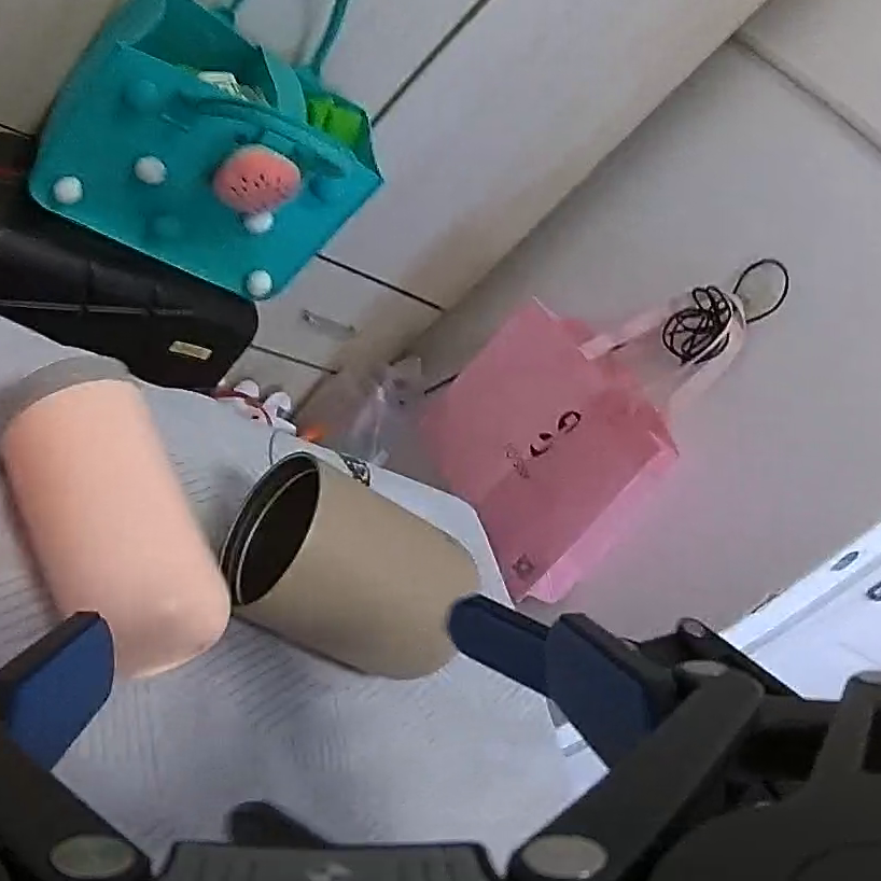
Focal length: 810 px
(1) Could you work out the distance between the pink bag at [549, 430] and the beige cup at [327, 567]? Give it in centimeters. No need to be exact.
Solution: 72cm
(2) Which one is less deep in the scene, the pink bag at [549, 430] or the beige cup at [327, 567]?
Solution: the beige cup
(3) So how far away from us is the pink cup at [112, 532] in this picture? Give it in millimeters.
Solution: 268mm
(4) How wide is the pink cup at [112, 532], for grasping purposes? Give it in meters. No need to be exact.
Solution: 0.06m
